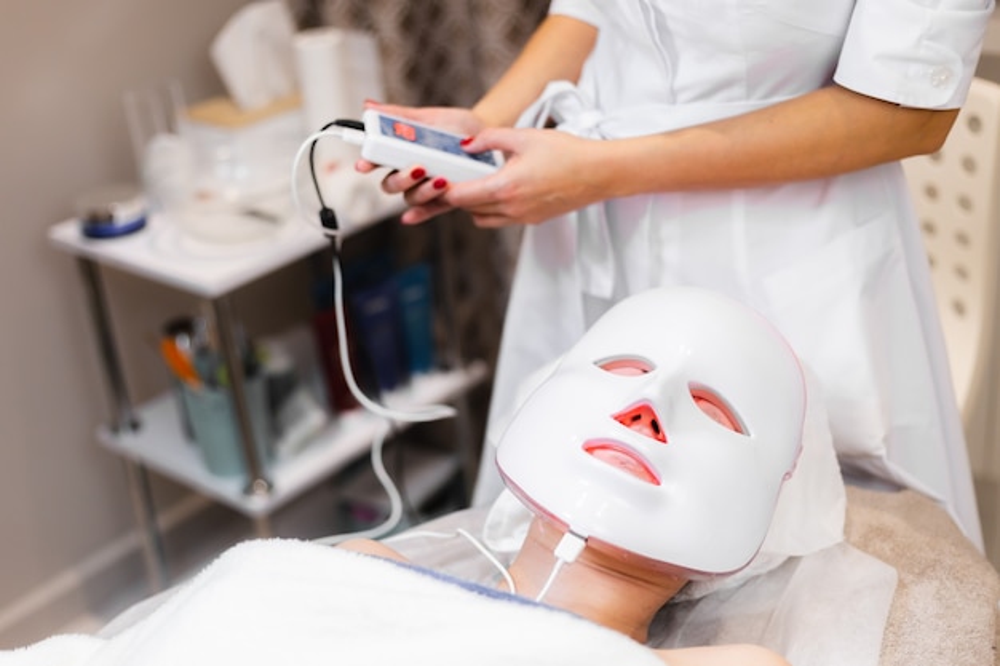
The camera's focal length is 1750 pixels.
### Is the breadth of the white led face mask at <663, 432> smaller than 0.1m? Write 1 for yes and 0 for no.
0

### What's your best estimate of how long the white cable connector at <563, 558> is?
0.05m

### In this image, which is closer: the white led face mask at <663, 432> or the tissue box at <243, 144>?
The white led face mask

### which one is more distant the white cable at <345, 356> or the white cable connector at <563, 558>
The white cable

